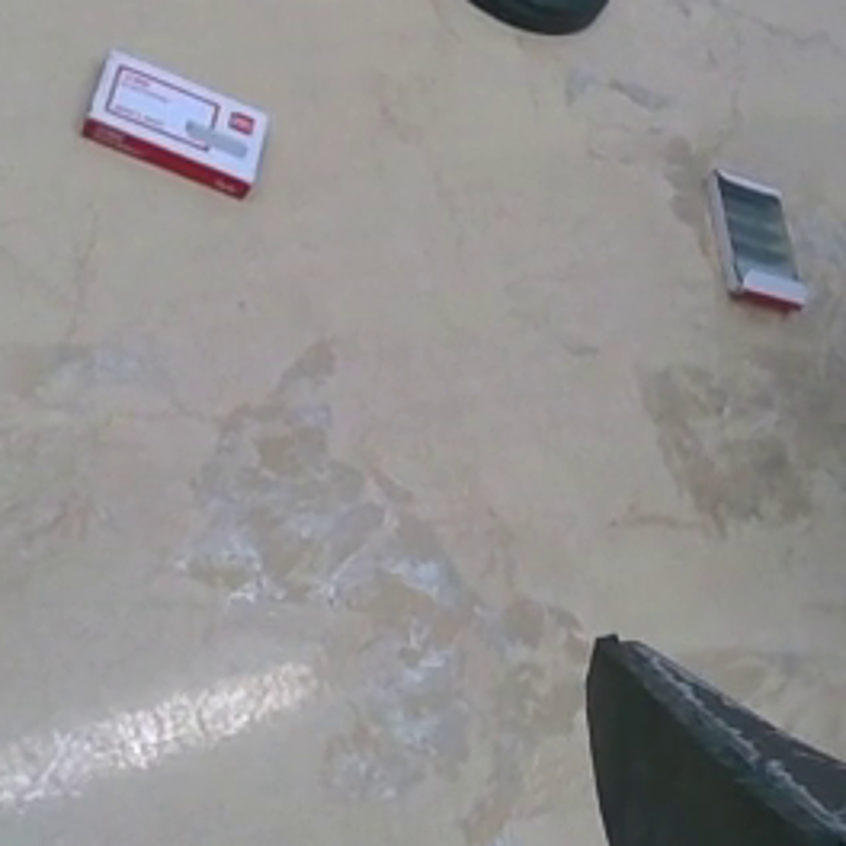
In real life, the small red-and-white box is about 68 millimeters long.
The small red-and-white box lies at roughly 485 millimeters from the camera.
